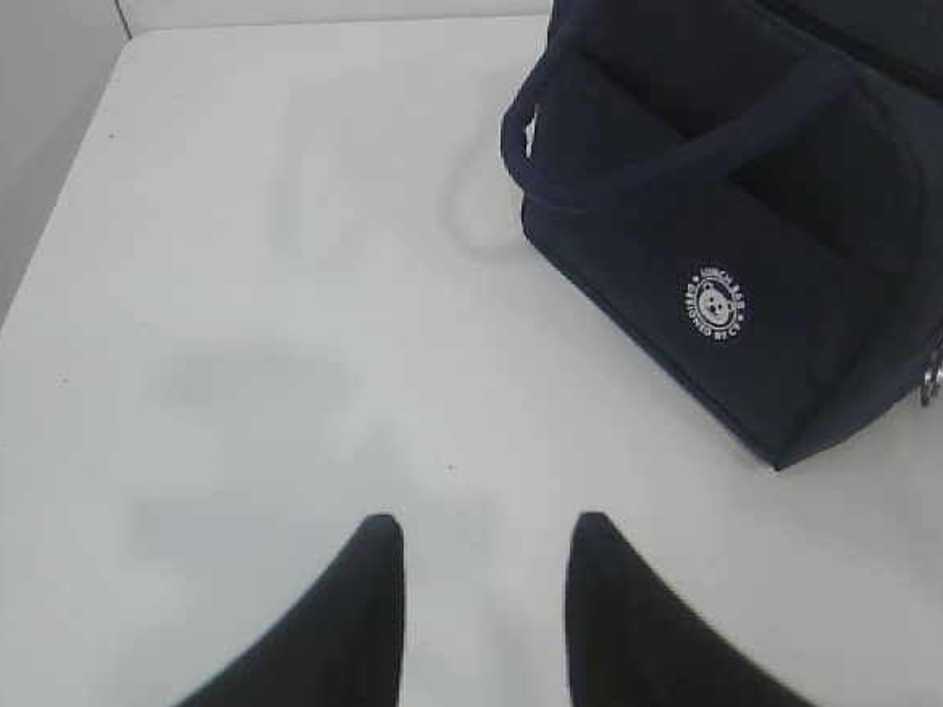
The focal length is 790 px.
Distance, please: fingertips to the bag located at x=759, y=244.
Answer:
I'd put it at 258 millimetres.
